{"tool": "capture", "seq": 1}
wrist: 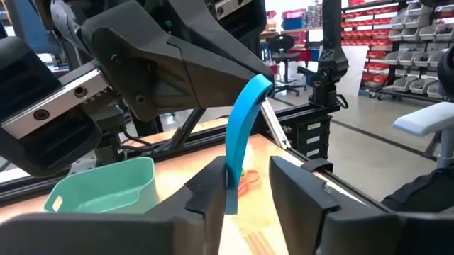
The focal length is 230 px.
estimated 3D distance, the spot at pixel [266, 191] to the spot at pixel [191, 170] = 164 mm.
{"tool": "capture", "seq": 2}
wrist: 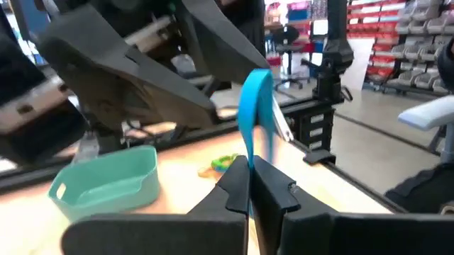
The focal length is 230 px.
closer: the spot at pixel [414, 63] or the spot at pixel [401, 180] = The spot at pixel [401, 180].
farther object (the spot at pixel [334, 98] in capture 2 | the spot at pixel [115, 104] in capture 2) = The spot at pixel [334, 98] in capture 2.
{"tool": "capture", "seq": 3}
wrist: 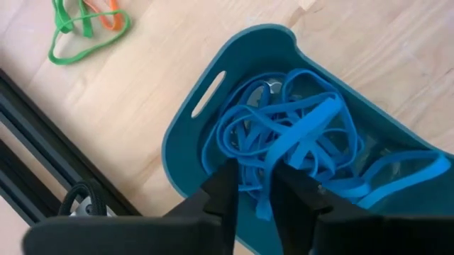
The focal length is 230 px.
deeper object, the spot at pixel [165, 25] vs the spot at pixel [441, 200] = The spot at pixel [165, 25].
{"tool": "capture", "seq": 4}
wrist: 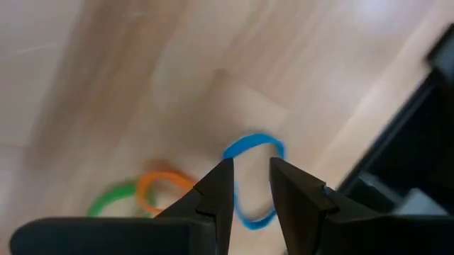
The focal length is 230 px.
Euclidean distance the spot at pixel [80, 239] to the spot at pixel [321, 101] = 119 mm.
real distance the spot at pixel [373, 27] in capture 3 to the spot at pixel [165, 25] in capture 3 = 151 mm.
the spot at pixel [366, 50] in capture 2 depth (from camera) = 3105 mm.
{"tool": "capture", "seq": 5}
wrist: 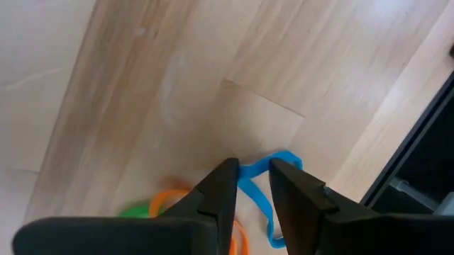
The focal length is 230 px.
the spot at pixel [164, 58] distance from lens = 69 mm.
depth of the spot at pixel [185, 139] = 83 mm.
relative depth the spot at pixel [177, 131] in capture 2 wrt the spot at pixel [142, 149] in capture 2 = 115 mm.
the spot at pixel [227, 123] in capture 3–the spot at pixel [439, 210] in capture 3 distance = 130 mm.
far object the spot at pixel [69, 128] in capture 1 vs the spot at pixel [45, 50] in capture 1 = The spot at pixel [45, 50] in capture 1.
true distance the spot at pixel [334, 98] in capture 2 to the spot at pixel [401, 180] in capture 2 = 1196 mm.
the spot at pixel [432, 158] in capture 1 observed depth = 1695 mm.
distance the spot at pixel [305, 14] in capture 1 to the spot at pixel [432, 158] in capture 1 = 3056 mm.
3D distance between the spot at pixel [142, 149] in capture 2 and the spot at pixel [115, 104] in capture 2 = 304 mm.
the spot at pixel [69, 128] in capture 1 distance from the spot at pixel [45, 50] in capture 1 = 775 mm.
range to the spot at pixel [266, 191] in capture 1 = 386 mm.
